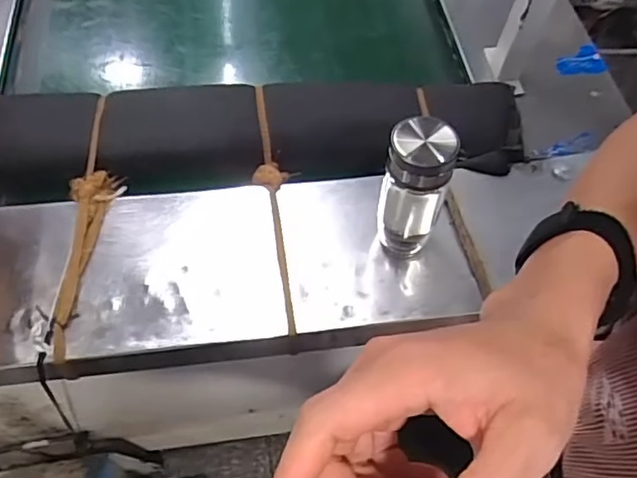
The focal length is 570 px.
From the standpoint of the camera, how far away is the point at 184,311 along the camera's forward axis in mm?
716

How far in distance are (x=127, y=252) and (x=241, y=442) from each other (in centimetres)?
72.0

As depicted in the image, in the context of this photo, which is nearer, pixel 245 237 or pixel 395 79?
pixel 245 237

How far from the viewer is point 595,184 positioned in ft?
1.129

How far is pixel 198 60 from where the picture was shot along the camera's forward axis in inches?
38.99

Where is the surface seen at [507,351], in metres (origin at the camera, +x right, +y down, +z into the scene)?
(0.077, 0.046, 0.234)

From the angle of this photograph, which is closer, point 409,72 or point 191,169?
point 191,169

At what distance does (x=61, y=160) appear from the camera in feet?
2.672

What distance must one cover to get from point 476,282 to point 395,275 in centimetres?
10.5

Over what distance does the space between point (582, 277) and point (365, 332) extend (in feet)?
1.473

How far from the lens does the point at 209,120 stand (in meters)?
0.877

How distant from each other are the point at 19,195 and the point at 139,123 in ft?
0.648

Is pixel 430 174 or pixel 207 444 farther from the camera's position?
pixel 207 444

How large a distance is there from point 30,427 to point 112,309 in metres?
0.483

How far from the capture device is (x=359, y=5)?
1058mm

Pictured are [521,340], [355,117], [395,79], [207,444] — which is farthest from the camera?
[207,444]

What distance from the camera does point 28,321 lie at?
2.266 feet

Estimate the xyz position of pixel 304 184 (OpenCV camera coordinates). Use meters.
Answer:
(-0.021, -0.080, 0.828)

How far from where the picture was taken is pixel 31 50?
0.989m

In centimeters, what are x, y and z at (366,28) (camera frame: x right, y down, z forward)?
(8.5, -37.6, 102.0)

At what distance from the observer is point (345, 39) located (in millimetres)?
1002

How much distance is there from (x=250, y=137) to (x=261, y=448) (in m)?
0.764

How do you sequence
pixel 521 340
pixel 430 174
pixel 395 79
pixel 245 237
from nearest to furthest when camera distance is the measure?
pixel 521 340, pixel 430 174, pixel 245 237, pixel 395 79
